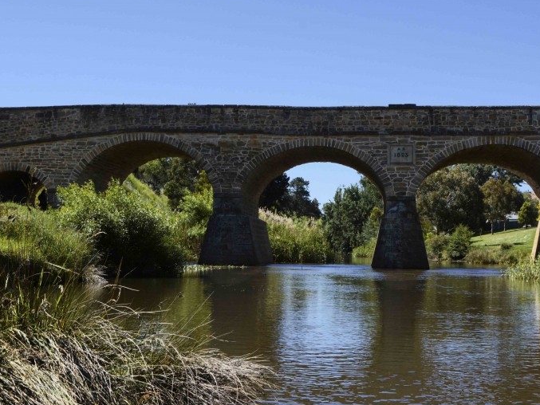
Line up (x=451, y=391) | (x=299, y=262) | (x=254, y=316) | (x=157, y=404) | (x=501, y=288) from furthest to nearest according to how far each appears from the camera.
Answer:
(x=299, y=262) > (x=501, y=288) > (x=254, y=316) > (x=451, y=391) > (x=157, y=404)

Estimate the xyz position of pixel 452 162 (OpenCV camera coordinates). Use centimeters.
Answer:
(626, -138, 2618)

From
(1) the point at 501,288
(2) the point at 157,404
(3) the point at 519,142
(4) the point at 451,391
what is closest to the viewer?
(2) the point at 157,404

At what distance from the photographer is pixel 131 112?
25146 millimetres

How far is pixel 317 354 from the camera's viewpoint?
681 cm

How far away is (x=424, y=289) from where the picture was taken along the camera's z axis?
1511cm

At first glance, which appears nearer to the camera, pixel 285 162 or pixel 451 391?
pixel 451 391

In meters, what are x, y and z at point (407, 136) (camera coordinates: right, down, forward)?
(4.35, -2.09, 24.26)

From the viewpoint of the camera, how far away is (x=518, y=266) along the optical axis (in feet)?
66.1

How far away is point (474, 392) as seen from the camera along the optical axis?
525 cm

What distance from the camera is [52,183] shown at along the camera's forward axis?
25.7 metres

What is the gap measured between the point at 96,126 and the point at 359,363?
20.4m

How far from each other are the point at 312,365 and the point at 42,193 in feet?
90.9

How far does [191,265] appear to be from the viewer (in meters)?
22.2

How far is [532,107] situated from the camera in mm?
23658

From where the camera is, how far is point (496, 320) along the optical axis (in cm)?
955

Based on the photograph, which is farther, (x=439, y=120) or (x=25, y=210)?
(x=439, y=120)

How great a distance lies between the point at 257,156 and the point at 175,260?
7693 millimetres

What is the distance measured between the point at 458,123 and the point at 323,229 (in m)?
16.3

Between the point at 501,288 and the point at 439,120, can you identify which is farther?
the point at 439,120

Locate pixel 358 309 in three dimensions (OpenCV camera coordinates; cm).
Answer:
(125, 151, 1083)

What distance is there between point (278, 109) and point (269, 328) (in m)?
16.8

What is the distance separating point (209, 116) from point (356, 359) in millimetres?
19181
